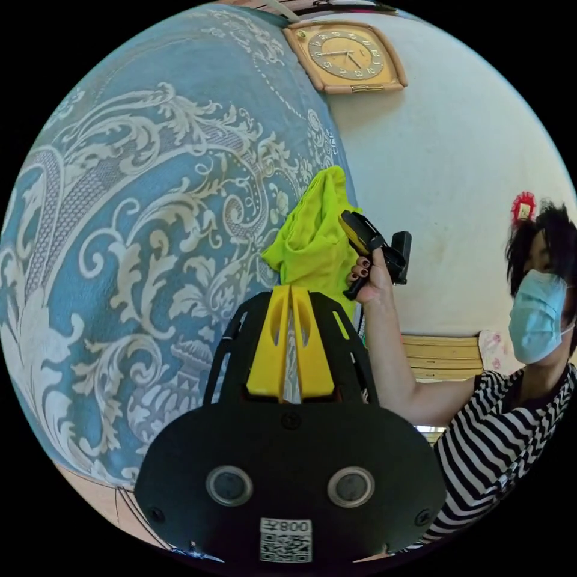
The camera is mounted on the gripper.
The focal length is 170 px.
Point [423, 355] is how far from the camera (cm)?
154.9
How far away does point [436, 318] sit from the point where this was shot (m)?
1.410
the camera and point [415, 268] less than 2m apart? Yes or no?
Yes.
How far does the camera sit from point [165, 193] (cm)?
8.8
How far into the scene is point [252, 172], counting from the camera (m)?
0.166
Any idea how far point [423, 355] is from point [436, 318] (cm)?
48.8
